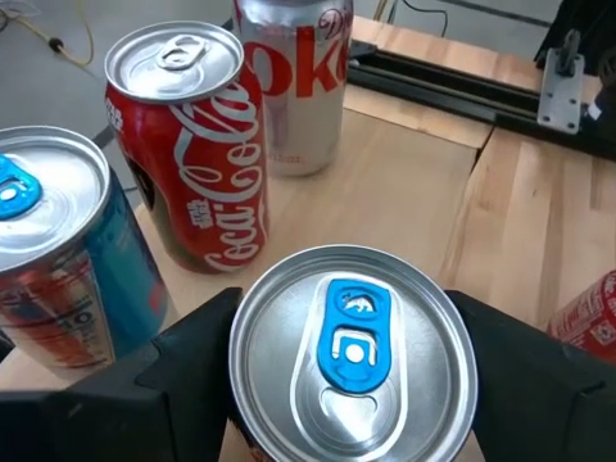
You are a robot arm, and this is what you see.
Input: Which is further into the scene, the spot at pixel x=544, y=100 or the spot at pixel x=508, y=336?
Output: spot at pixel x=544, y=100
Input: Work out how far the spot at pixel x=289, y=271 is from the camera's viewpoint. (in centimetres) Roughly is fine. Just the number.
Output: 10
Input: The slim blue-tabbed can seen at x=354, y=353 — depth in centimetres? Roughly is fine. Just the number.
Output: 8
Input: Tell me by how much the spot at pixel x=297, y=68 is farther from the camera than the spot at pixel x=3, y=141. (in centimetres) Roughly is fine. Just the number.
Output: 10
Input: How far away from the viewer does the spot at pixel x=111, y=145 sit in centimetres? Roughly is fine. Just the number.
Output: 173
